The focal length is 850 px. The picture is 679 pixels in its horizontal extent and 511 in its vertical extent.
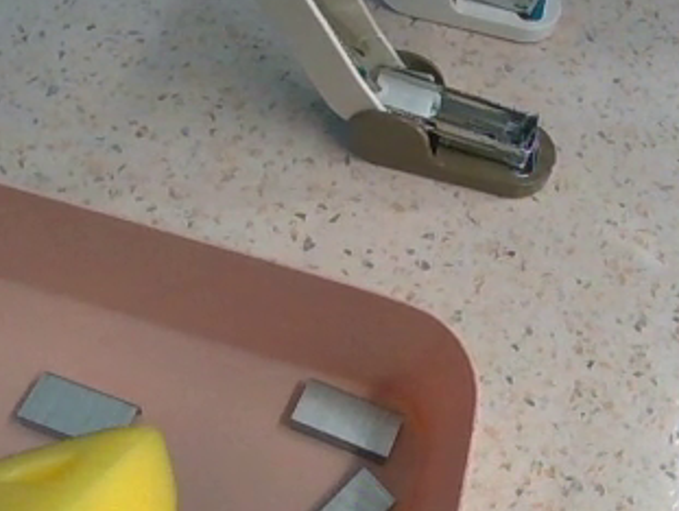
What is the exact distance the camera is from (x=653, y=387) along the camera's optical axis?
0.784ft

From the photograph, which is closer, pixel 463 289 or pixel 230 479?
pixel 230 479

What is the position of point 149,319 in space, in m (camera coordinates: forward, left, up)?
(0.240, 0.049, -0.017)

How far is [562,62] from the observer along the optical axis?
29.3cm

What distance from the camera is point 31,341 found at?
237 mm

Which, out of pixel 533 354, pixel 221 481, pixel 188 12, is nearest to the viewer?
pixel 221 481

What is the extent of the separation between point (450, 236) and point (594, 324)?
51 mm

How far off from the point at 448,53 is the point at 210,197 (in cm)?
9.7

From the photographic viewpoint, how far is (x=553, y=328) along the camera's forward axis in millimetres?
246

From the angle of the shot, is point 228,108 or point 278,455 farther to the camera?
point 228,108

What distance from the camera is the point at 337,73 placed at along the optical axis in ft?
0.786

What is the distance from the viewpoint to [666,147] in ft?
0.912

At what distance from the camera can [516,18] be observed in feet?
0.961

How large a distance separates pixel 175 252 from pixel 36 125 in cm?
8.8

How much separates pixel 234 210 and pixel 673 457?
0.473 feet

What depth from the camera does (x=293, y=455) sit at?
8.90 inches

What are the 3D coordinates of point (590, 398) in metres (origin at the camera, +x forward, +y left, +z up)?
(0.237, -0.071, -0.041)

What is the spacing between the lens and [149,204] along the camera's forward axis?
26.0 centimetres

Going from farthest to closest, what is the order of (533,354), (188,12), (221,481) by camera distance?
(188,12) > (533,354) > (221,481)

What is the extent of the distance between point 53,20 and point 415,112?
12.5cm

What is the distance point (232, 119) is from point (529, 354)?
0.387 ft

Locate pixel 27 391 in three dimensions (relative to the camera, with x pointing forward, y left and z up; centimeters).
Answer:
(23.1, 7.7, -3.3)

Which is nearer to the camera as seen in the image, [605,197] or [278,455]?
[278,455]
